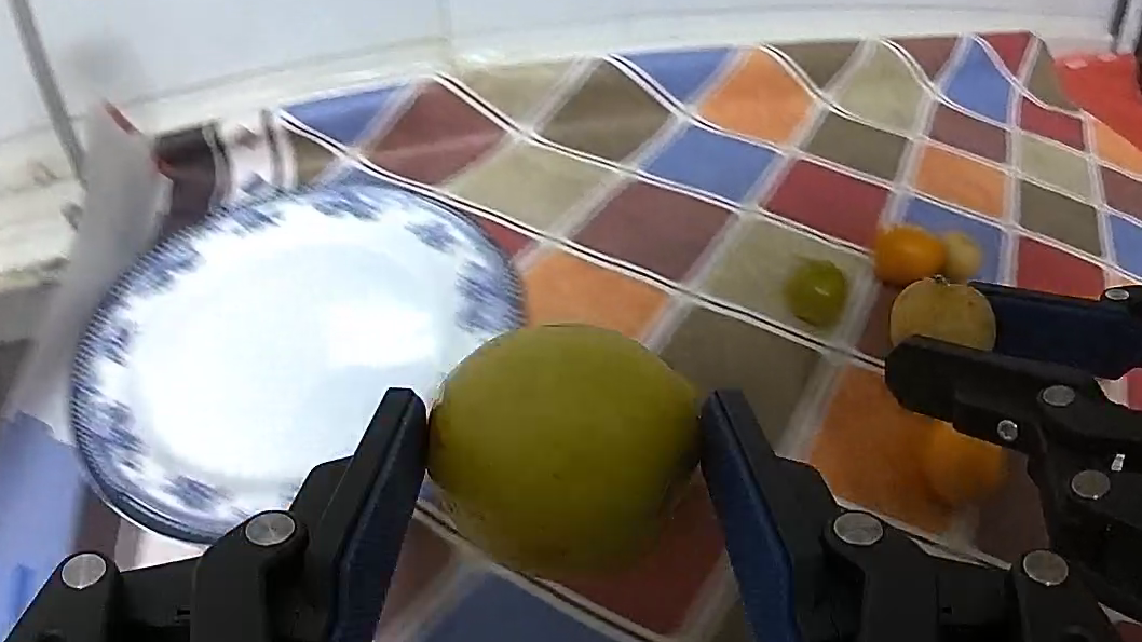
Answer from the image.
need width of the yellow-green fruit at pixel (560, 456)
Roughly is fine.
4 centimeters
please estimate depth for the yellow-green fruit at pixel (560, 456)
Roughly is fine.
10 centimeters
